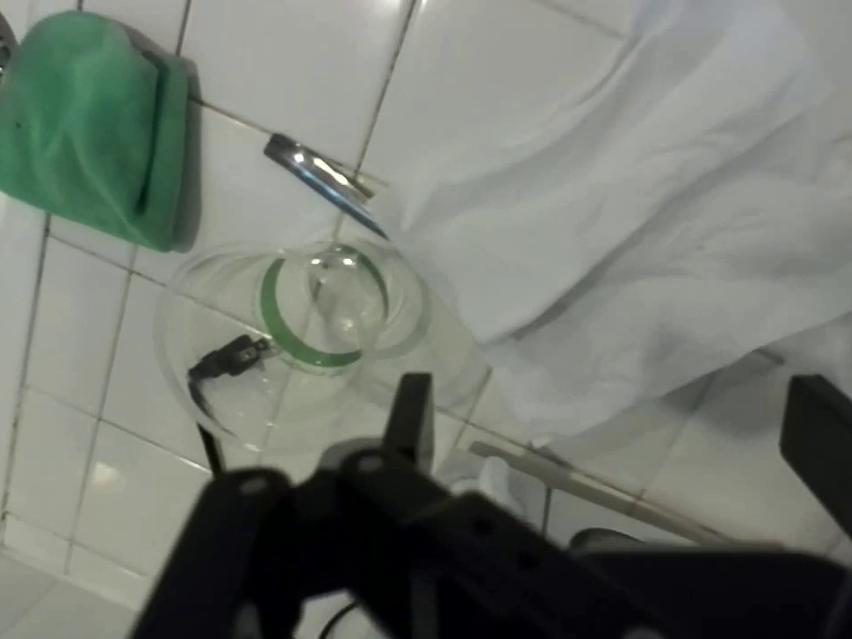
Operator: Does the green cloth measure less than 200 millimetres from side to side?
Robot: yes
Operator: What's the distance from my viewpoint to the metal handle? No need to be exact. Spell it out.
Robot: three hundred fifty-four millimetres
